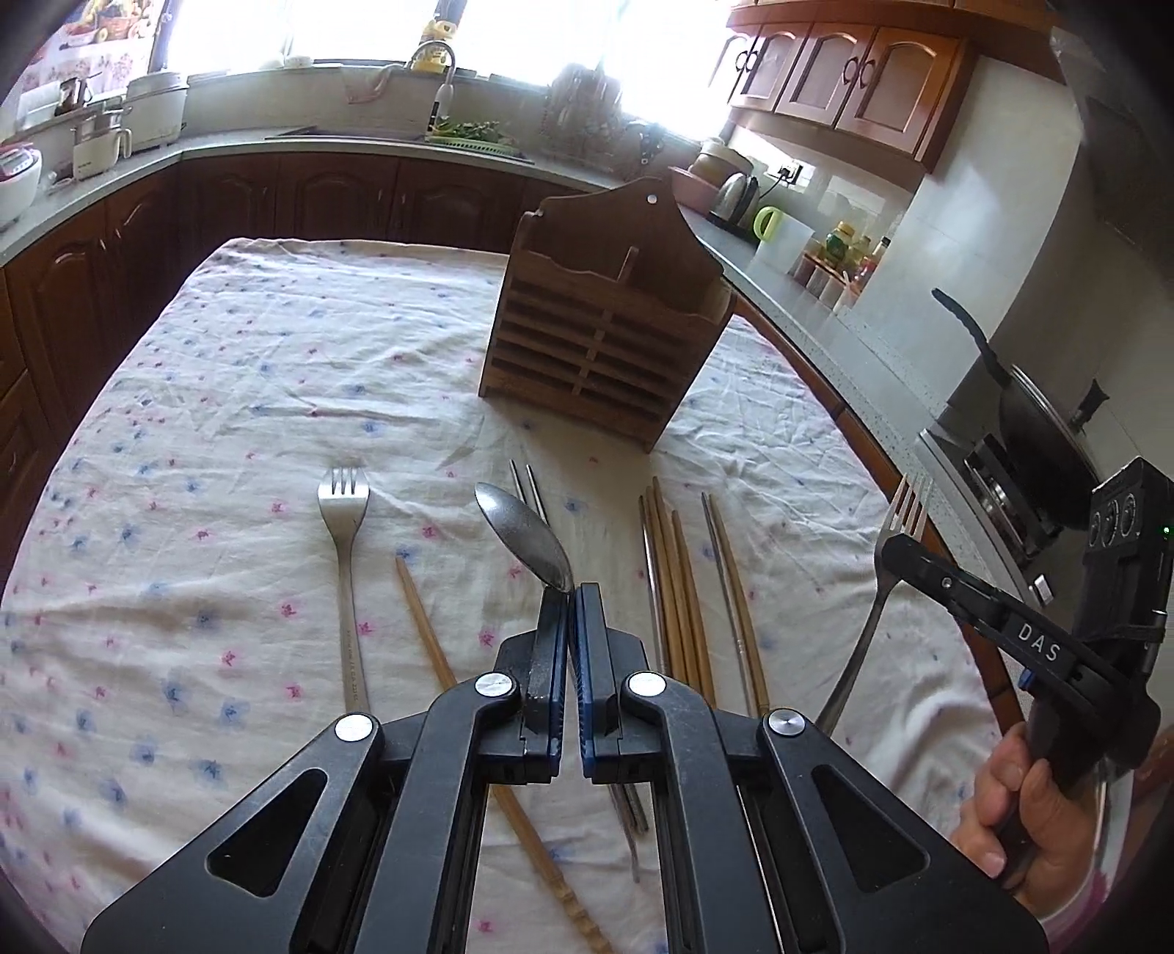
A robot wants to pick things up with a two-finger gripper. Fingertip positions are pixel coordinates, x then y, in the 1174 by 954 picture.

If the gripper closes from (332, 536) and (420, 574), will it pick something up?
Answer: No

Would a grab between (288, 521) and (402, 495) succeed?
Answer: Yes

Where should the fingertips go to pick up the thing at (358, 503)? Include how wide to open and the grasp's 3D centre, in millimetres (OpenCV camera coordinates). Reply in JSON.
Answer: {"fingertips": [[302, 520], [391, 506]], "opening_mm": 51, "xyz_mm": [-116, 17, 221]}

